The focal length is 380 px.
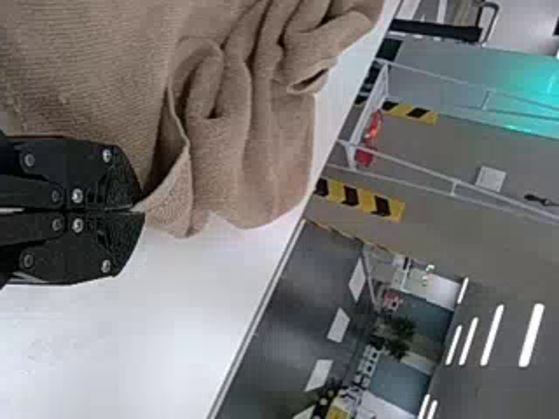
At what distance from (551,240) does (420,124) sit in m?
0.919

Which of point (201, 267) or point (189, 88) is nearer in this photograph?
point (189, 88)

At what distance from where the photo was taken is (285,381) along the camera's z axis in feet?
15.117

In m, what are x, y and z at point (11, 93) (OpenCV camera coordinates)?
(-0.123, -0.054, 0.170)

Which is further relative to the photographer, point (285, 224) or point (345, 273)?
point (345, 273)

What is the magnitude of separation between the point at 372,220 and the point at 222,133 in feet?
7.346

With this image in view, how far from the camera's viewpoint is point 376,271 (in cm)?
809.2

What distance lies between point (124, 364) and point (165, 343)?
5.0 centimetres

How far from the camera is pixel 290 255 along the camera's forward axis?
3251 millimetres

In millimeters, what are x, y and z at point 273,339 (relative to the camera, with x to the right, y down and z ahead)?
(-61, 1230, 3587)

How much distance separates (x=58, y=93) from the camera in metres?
0.186

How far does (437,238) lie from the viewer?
2187mm

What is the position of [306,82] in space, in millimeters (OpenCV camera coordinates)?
(25, -120, 358)

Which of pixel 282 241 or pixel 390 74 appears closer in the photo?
pixel 282 241

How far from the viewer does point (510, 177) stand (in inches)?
80.19

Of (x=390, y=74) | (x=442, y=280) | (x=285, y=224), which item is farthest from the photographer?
(x=442, y=280)

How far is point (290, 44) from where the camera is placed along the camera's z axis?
317 millimetres

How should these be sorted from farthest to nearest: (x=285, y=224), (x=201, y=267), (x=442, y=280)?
1. (x=442, y=280)
2. (x=285, y=224)
3. (x=201, y=267)

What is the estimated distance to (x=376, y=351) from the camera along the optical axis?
1352.0 cm

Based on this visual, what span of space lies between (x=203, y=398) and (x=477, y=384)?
8626 mm

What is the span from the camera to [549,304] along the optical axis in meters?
2.368

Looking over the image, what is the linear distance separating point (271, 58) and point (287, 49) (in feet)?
0.062
